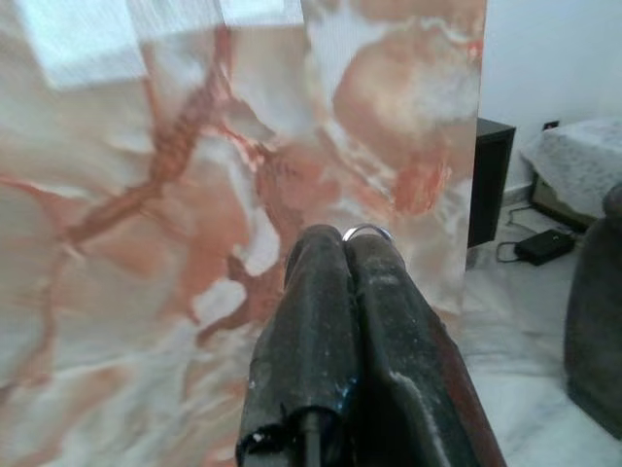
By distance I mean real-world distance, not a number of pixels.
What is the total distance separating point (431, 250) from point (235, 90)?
0.17 metres

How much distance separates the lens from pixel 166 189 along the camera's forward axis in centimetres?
17.3

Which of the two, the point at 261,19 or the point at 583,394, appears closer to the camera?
the point at 261,19

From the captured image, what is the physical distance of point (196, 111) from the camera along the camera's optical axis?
6.55 inches

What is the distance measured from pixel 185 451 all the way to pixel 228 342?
3.06 inches

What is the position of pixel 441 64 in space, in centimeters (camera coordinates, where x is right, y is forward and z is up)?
(7.2, 21.2, 8.8)

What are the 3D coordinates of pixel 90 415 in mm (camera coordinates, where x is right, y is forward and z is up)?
(-112, 197, -97)

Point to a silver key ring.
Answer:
(366, 231)

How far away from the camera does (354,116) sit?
0.658 ft

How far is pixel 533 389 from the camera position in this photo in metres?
0.91

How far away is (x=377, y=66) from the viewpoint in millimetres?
196

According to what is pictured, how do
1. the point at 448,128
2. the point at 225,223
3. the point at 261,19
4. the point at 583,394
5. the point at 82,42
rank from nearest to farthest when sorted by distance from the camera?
1. the point at 82,42
2. the point at 261,19
3. the point at 225,223
4. the point at 448,128
5. the point at 583,394

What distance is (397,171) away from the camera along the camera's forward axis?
8.89 inches

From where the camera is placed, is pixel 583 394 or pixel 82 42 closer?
pixel 82 42

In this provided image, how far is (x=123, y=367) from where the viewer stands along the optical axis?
0.641 feet

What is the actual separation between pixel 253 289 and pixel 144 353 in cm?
6.3

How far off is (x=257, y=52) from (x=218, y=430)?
0.21 metres

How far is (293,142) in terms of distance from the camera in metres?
0.19
